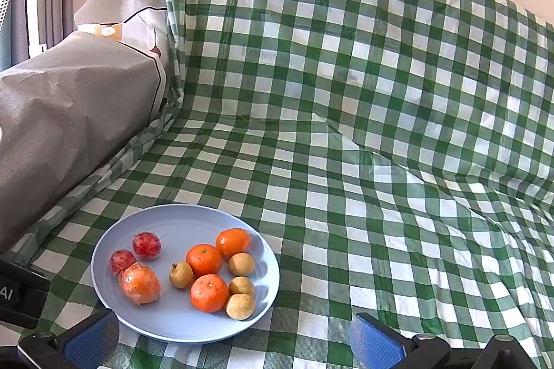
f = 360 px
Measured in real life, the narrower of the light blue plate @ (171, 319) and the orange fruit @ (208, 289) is the orange fruit.
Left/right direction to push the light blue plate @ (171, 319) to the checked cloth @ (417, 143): right.
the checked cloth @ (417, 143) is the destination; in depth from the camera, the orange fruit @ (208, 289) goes farther
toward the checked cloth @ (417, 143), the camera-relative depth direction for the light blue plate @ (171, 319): farther
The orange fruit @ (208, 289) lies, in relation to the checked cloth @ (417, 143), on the left side of it in the image.
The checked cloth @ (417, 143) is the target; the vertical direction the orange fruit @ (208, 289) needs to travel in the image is up.
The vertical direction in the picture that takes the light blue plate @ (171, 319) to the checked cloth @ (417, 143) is up.
